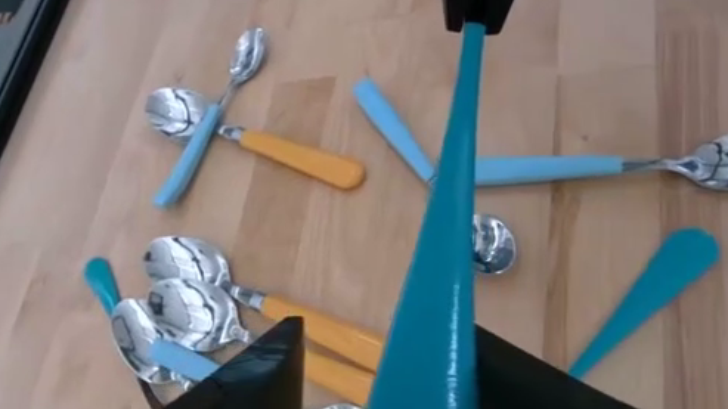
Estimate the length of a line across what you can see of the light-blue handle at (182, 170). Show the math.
Real span ≈ 8.6 cm
Edges: (162, 205), (220, 108)
Apparent span = √((220 - 162)² + (205 - 108)²) = 113 px
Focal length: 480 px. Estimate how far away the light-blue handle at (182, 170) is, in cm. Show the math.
Distance from the camera = focal length × real span / apparent span = 480 × 8.6 / 113 = 36.5 cm
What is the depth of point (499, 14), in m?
0.122
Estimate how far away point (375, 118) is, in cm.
29.7
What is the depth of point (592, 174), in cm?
23.8
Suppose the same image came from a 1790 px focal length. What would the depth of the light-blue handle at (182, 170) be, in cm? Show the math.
Distance from the camera = focal length × real span / apparent span = 1790 × 8.6 / 113 = 136.2 cm
